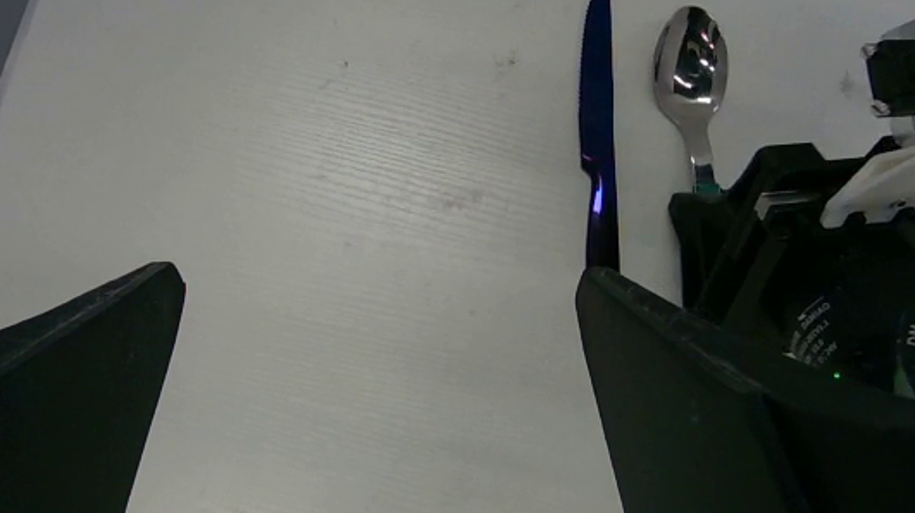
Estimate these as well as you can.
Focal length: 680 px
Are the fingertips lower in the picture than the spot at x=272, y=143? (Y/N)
Y.
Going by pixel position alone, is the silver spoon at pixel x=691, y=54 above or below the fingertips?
In the picture, the silver spoon at pixel x=691, y=54 is above the fingertips.
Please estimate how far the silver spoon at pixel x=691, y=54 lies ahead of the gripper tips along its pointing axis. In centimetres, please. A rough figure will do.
21 centimetres ahead.
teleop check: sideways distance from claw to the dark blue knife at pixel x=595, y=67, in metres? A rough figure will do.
Best guess: 0.11 metres right.
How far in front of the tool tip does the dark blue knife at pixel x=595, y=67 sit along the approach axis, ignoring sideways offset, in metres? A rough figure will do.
Around 0.22 metres to go.
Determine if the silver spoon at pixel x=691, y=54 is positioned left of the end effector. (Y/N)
N.
